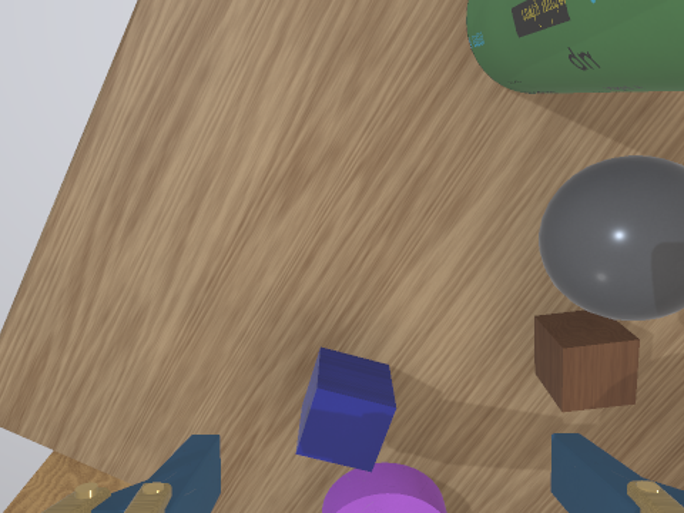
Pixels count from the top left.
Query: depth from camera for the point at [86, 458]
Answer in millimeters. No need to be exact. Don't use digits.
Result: Two hundred thirty-one millimetres.
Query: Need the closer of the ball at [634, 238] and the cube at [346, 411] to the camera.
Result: The ball.
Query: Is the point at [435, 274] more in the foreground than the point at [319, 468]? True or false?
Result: True.
